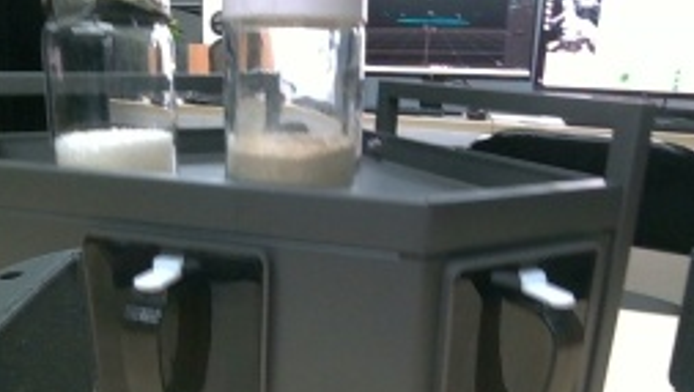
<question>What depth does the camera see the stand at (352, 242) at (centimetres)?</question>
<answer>About 19.4 centimetres</answer>
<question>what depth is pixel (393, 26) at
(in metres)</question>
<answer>About 1.955 metres</answer>
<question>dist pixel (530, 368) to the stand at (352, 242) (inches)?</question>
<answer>About 3.1 inches</answer>
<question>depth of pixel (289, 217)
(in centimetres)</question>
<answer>About 19.8 centimetres</answer>
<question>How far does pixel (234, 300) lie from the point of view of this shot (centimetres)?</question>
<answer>About 20.9 centimetres</answer>
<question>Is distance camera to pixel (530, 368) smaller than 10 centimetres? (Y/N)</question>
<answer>N</answer>
